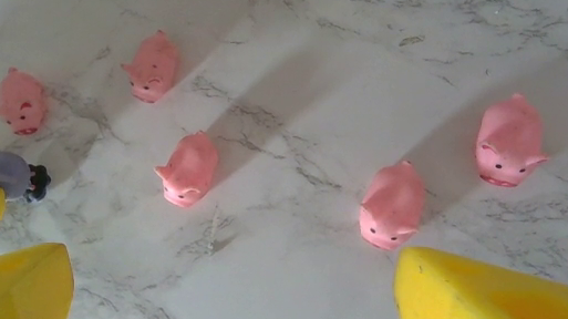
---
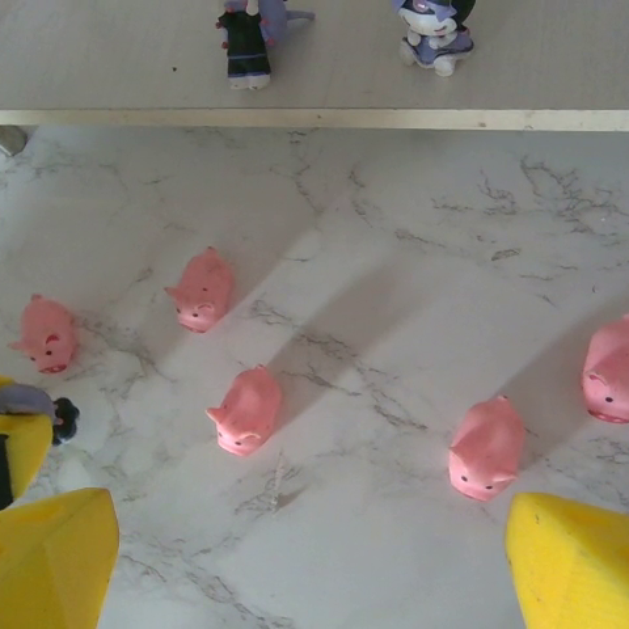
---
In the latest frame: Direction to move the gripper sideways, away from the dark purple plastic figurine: left.
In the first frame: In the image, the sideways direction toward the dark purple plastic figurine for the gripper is left.
